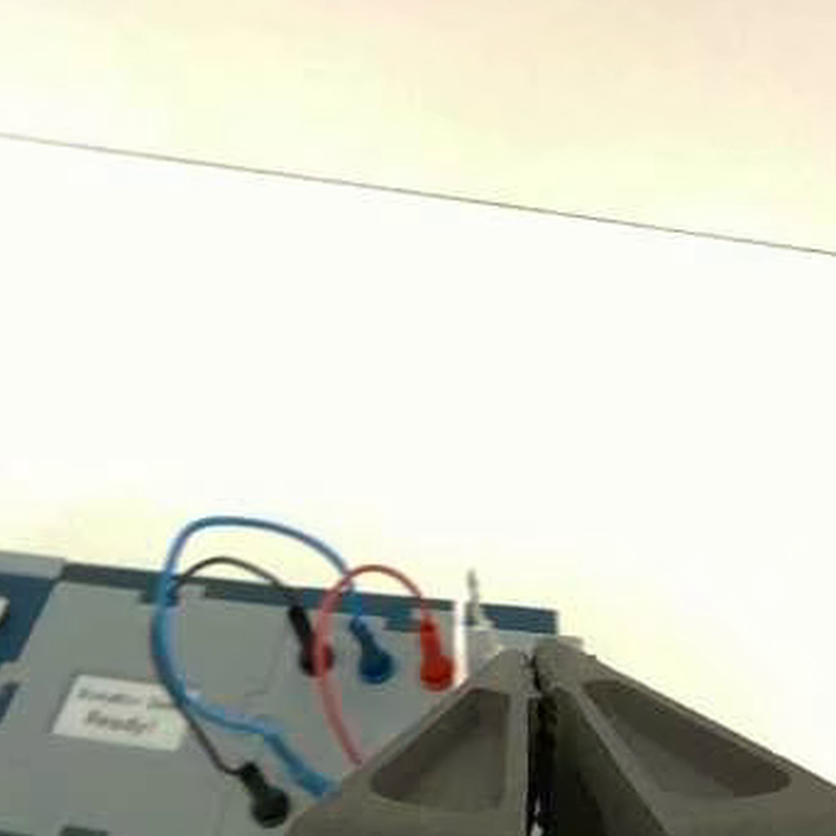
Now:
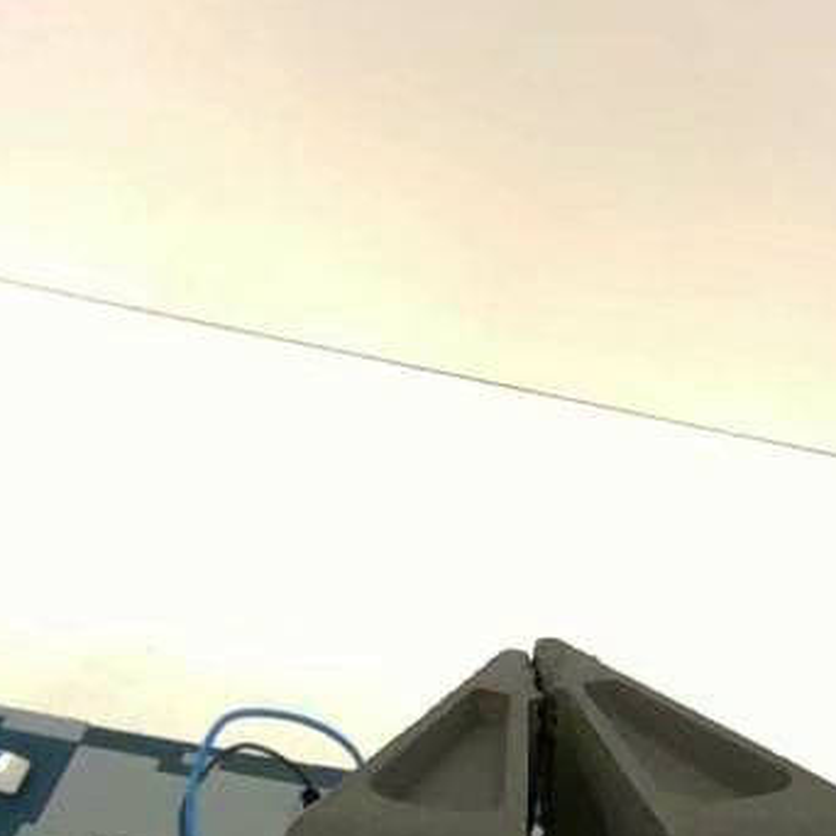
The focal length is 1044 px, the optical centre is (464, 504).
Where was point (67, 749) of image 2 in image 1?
[44, 586]
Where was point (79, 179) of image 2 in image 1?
[20, 3]
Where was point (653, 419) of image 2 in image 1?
[652, 229]
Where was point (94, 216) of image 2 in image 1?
[41, 45]
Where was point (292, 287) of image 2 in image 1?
[258, 110]
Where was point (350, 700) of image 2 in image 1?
[344, 532]
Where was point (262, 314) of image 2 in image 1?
[230, 143]
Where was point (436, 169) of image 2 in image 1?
out of view
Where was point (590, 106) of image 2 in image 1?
out of view
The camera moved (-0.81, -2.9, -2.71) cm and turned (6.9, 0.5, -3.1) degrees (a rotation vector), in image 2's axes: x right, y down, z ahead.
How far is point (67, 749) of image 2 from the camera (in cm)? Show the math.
In image 1: (44, 586)
Lens distortion: small
Corrected for the turn = (44, 586) rotated by (-6.9, -0.5, 3.1) degrees = (19, 691)
Parallax in y = 691 - 749 = -58 px
Pixels from centre = 691 - 504 = 187 px
Depth = (focal length × move down - pixels from centre × move ahead) / parallax = (1044 × (-2.9) - 187 × (-2.71)) / (-58) = (-3027.6 - (-506.77)) / (-58) = -2520.83 / (-58) = 43.5 cm
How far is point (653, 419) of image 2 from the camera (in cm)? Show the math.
In image 1: (652, 229)
Lens distortion: small
Corrected for the turn = (652, 229) rotated by (-6.9, -0.5, 3.1) degrees = (649, 370)
Parallax in y = 370 - 419 = -49 px
Pixels from centre = 370 - 504 = -134 px
Depth = (focal length × move down - pixels from centre × move ahead) / parallax = (1044 × (-2.9) - (-134) × (-2.71)) / (-49) = (-3027.6 - 363.14) / (-49) = -3390.74 / (-49) = 69.2 cm
